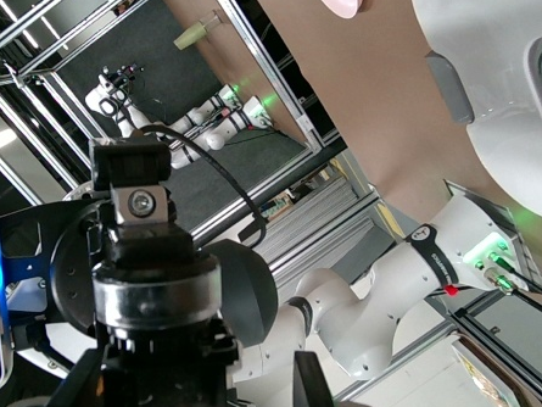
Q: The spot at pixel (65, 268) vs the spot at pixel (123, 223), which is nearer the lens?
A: The spot at pixel (123, 223)
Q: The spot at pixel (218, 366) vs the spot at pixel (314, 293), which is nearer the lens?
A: The spot at pixel (218, 366)
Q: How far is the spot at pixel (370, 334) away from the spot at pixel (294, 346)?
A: 13.4 cm
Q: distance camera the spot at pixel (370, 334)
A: 82.4 cm
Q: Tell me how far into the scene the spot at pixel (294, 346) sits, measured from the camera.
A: 83.3 cm
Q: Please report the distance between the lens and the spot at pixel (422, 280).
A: 88.7 cm
